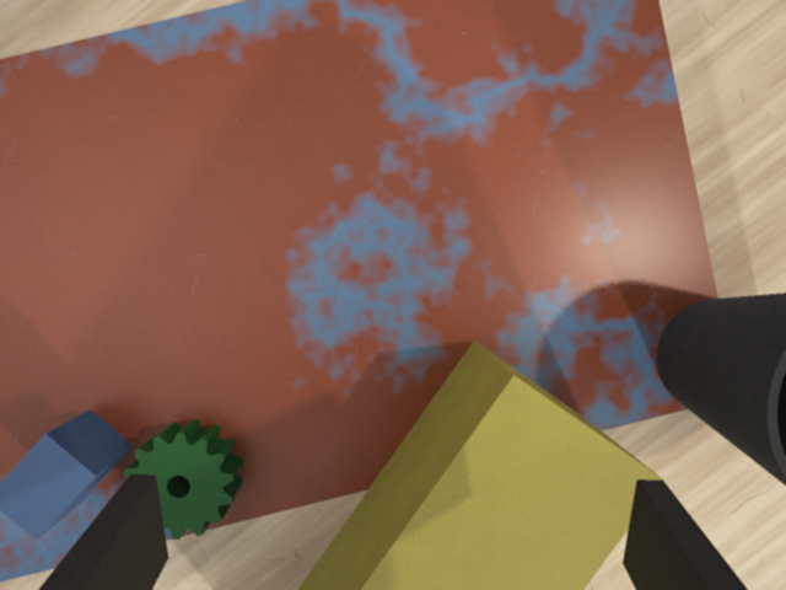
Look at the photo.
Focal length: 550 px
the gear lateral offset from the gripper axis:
8 cm left
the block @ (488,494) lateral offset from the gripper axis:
3 cm right
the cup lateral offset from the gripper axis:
11 cm right
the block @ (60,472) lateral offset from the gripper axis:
13 cm left
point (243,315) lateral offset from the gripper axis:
7 cm left
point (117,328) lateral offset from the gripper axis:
12 cm left
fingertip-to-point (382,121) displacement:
1 cm left, 8 cm up, 15 cm forward
